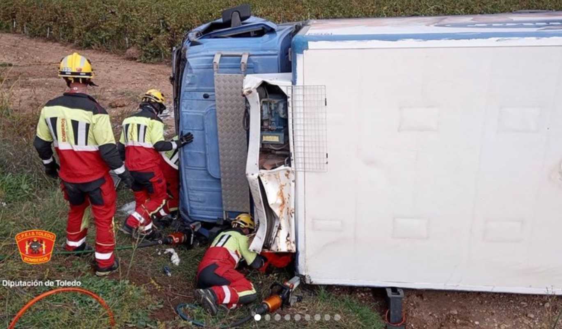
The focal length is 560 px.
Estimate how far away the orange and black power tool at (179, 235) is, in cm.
510.5
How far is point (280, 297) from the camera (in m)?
4.19
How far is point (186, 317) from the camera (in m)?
3.94
